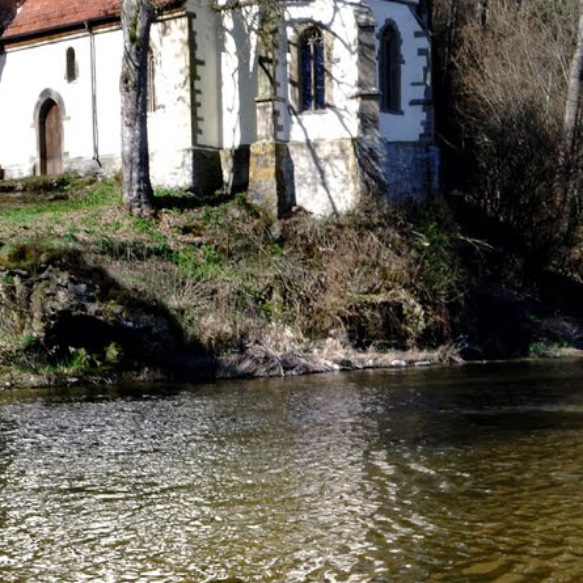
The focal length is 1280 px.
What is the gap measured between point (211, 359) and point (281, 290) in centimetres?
242

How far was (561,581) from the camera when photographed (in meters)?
6.73

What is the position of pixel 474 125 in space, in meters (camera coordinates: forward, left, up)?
(28.03, -3.99, 3.63)

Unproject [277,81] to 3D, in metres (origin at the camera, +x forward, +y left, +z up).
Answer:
(25.30, 0.28, 4.16)

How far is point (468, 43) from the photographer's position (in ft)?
101

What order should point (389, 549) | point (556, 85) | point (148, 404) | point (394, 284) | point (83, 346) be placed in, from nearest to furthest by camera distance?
point (389, 549) → point (148, 404) → point (83, 346) → point (394, 284) → point (556, 85)

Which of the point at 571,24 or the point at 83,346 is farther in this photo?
the point at 571,24

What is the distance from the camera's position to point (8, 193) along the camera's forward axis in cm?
2582

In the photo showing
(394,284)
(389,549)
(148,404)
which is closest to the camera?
(389,549)

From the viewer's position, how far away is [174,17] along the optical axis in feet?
85.8

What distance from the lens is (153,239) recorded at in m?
21.8

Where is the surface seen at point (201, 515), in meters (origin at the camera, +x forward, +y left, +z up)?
(8.66, 0.60, -1.48)

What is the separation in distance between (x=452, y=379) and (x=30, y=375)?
5.92 meters

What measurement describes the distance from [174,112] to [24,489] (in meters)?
17.4

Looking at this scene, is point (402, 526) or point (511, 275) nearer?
point (402, 526)

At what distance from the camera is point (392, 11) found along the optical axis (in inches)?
1000

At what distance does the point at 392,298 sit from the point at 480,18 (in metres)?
13.3

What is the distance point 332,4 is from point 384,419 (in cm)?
1324

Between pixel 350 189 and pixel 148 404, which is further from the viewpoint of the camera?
pixel 350 189

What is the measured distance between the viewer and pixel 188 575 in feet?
23.1

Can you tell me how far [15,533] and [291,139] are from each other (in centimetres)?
1770

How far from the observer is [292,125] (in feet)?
82.7

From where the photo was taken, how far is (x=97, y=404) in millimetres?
15529
